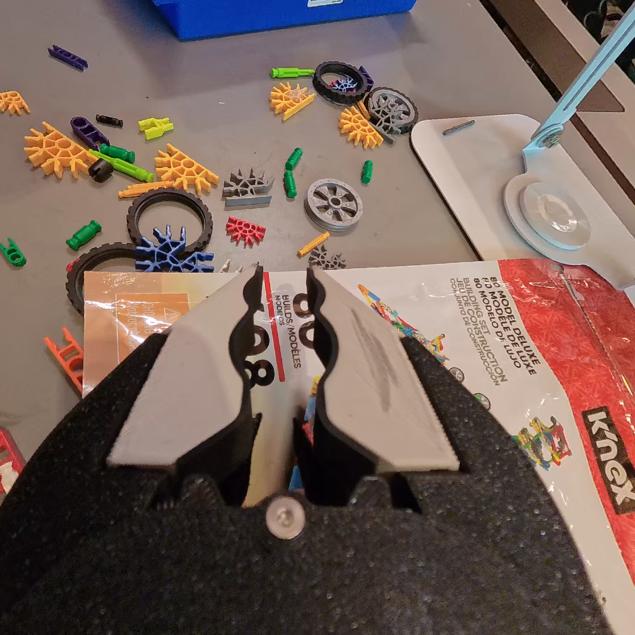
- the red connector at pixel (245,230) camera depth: 18.8 centimetres.
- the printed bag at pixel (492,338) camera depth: 21.2 centimetres.
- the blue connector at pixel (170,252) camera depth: 15.9 centimetres.
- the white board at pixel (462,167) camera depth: 27.5 centimetres.
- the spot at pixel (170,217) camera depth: 18.0 centimetres.
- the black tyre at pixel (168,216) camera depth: 18.0 centimetres.
